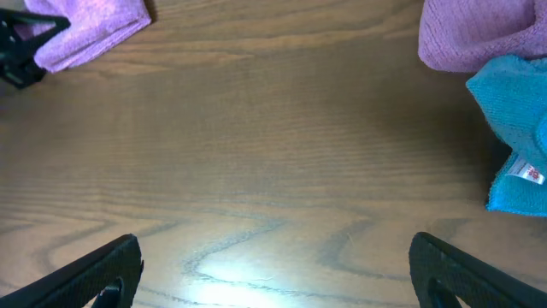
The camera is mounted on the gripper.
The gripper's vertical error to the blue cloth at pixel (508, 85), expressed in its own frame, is 3 cm up.
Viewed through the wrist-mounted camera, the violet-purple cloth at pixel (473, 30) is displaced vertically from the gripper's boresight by 7 cm up.
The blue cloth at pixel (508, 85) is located 21 cm from the end effector's fingertips.
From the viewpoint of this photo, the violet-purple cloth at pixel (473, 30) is 25 cm away.
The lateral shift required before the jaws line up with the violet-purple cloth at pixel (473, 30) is 18 cm to the right.
